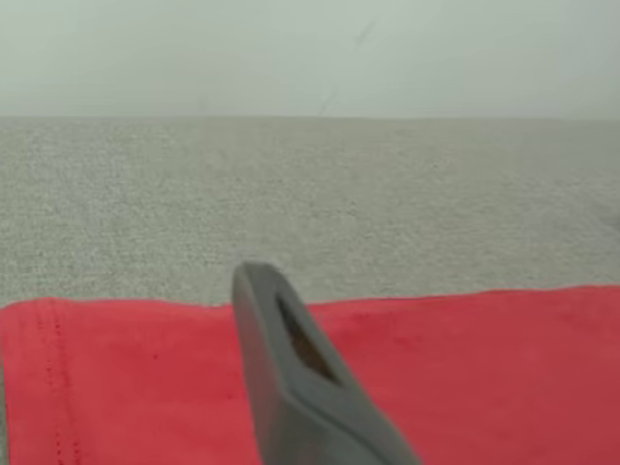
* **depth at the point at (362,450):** 7.9 cm
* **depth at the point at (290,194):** 31.1 cm
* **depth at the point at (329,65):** 57.2 cm
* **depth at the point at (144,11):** 48.1 cm
